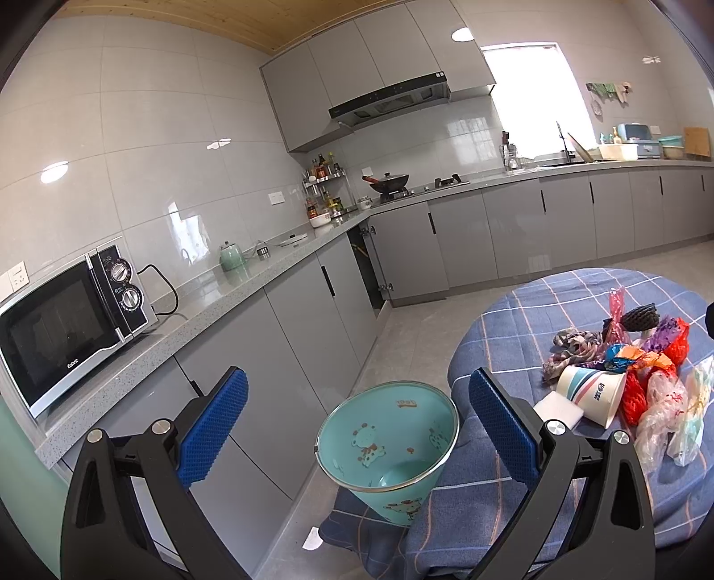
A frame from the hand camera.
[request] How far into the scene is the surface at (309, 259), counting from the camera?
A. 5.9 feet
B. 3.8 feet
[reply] B
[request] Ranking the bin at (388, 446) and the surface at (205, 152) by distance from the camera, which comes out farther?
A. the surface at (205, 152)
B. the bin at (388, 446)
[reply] A
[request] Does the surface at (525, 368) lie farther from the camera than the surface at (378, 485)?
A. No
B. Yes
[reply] A
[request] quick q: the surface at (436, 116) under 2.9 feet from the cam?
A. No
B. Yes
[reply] A
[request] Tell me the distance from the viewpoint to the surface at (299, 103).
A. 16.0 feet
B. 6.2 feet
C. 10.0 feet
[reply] B
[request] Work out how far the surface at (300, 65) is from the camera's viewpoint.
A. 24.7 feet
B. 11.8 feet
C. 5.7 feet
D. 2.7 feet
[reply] C
